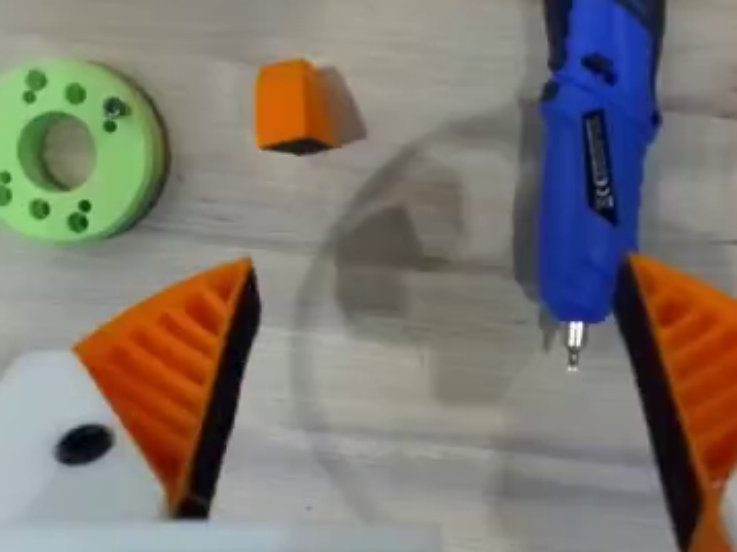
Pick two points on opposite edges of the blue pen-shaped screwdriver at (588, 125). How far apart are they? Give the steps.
Actual size ≈ 5.0 cm
Edges: (543, 123), (656, 130)
Size in the image = √((656 − 543)² + (130 − 123)²) = 113 px
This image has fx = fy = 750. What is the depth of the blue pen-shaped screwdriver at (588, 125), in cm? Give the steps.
Depth = focal length × actual size / size in the image = 750 × 5.0 / 113 = 33.2 cm
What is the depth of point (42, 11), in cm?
36.9
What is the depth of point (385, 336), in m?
0.38
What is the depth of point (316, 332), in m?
0.38
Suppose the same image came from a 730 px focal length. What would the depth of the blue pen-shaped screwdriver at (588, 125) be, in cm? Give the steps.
Depth = focal length × actual size / size in the image = 730 × 5.0 / 113 = 32.3 cm
